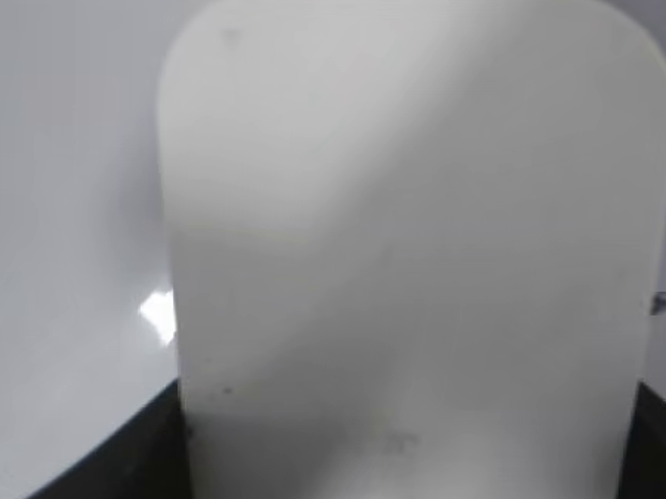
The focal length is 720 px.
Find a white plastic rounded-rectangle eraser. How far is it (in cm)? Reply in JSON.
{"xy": [418, 179], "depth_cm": 8.7}
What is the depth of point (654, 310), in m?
0.135
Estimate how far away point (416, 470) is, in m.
0.102
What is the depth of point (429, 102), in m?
0.084
